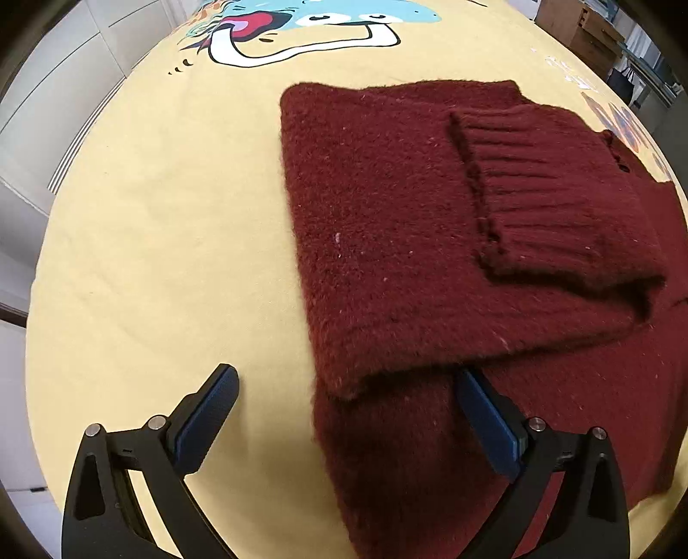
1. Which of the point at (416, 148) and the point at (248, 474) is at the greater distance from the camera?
point at (416, 148)
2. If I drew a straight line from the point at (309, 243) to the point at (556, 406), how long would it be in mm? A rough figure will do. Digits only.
137
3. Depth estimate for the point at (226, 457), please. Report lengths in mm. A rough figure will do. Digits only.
91
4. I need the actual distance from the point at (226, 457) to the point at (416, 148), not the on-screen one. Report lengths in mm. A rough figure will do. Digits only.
166
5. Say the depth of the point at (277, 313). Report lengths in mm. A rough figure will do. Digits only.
102
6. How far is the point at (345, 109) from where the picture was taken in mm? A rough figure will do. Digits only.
110
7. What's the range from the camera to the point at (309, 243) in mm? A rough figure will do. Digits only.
96
